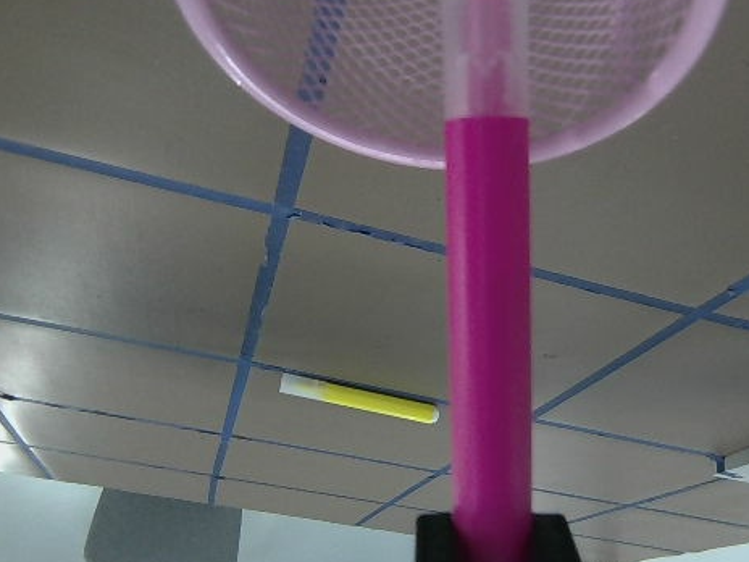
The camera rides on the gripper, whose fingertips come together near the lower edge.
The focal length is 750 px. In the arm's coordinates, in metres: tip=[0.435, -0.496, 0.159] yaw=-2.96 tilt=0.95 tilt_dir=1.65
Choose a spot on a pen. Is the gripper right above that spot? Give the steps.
Pen: at (488, 354)
Going straight down, the gripper lands at: (534, 12)
Error right in the image ≈ -0.005 m
Error up in the image ≈ 0.046 m, after correcting for the viewing angle (in raw pixels, the point is below the landing spot)
Image right, in the arm's axes = (cos(yaw), sin(yaw)) = (cos(-2.96), sin(-2.96)) = (-0.984, -0.181)
Image up, in the arm's axes = (-sin(yaw), cos(yaw)) = (0.181, -0.984)
Move = error right * image right + error up * image up = -0.005 * (-0.984, -0.181) + 0.046 * (0.181, -0.984) = (0.013, -0.044) m
Target = tip + move = (0.435, -0.496) + (0.013, -0.044) = (0.448, -0.540) m
Length of the move = sqrt(0.013^2 + (-0.044)^2) = 0.046 m
Lined up (within 0.02 m)? 0.046 >= 0.02, so no
